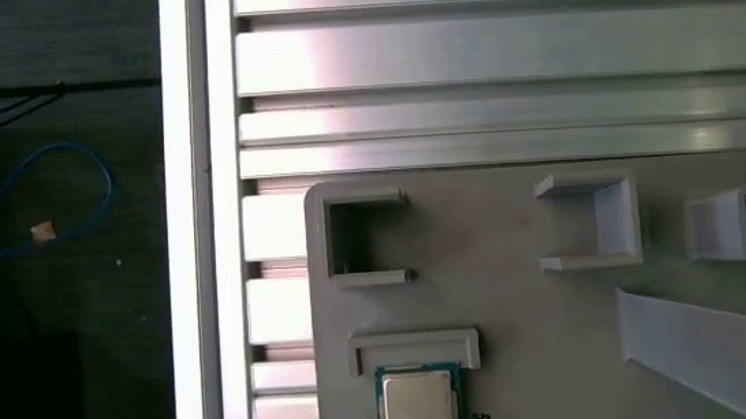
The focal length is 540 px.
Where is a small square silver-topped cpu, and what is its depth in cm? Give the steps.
Position in the image: (417, 399)
Opposite edges: (380, 410), (455, 405)
Apparent span = √((455 − 380)² + (410 − 405)²) = 75 px
Actual span ≈ 3.3 cm
Depth = focal length × actual span / apparent span = 540 × 3.3 / 75 = 23.8 cm
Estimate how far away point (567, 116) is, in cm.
25.9
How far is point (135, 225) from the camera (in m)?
1.117
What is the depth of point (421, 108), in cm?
25.9
